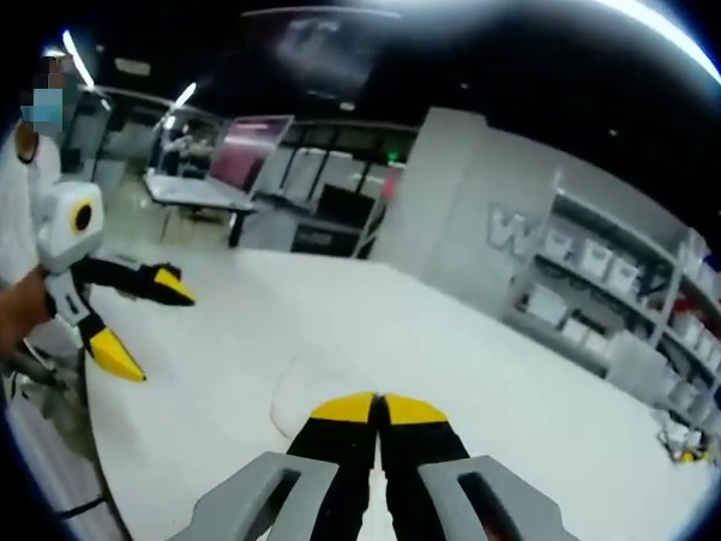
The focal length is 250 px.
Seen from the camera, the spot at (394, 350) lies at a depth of 379 mm.
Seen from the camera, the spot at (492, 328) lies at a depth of 732 mm.
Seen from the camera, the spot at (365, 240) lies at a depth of 2406 mm.
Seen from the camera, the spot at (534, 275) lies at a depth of 1679 mm.
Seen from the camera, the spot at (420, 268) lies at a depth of 2265 mm.
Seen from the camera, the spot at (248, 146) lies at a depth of 484 mm.
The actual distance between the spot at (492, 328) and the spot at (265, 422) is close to 764 mm.
